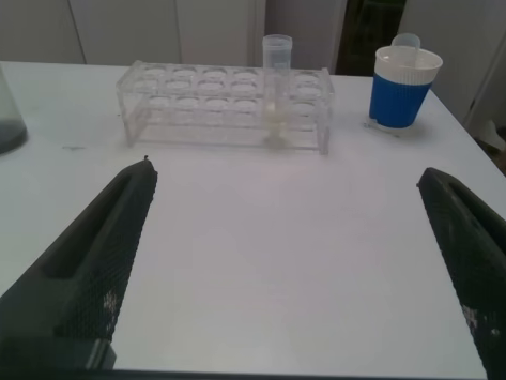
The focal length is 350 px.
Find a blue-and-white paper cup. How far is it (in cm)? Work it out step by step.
Pixel: (407, 64)
Opposite edges: (401, 128), (410, 47)
Size in pixels = sqrt((410 - 401)^2 + (128 - 47)^2) = 81 px
Physical size: about 9.8 cm
Depth = focal length * physical size / size in pixels = 350 * 9.8 / 81 = 42.3 cm
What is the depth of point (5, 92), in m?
0.379
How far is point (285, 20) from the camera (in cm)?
119.3
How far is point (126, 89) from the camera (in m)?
0.383
